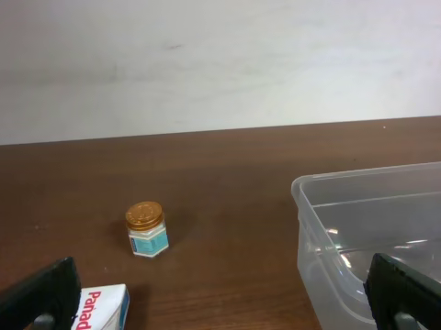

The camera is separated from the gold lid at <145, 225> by 30.4 centimeters.
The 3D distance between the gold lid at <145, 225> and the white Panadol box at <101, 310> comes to 8.8 centimeters.
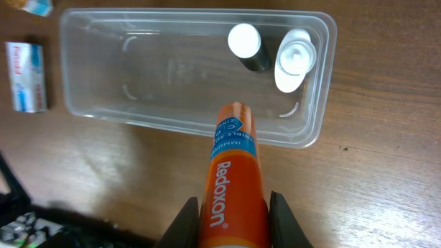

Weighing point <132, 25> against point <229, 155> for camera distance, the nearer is point <229, 155>.
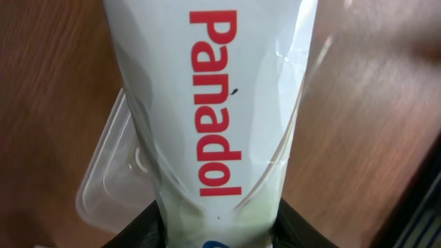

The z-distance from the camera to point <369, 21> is 28.0 centimeters.
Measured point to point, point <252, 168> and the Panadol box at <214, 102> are 2.1 centimeters apart.
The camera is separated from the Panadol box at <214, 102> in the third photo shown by 5.8 centimeters.
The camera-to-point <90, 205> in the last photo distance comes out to 28.3 centimeters.
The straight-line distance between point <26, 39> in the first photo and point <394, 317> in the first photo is 64.8 centimeters.
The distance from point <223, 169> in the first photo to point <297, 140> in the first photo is 17.6 centimeters.
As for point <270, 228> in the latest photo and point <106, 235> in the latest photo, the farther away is point <106, 235> in the latest photo.
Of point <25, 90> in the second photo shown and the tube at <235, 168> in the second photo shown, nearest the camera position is the tube at <235, 168> in the second photo shown.
